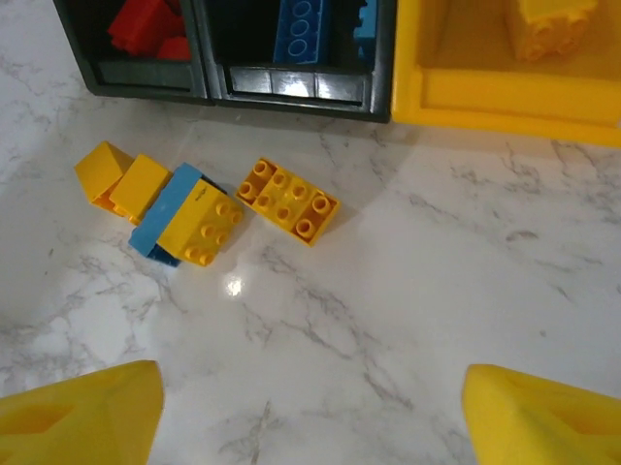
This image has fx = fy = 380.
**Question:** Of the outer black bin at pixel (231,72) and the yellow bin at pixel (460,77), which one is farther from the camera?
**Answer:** The outer black bin

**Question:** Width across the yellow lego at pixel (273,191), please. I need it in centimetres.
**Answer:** 2.9 centimetres

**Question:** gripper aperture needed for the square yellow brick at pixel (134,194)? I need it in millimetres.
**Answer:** 43 millimetres

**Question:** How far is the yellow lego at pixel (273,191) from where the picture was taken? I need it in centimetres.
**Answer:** 23.3 centimetres

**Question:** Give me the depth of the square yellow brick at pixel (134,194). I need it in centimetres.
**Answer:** 25.1 centimetres

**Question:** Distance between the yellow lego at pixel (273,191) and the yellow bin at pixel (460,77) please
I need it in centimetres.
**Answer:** 11.9 centimetres

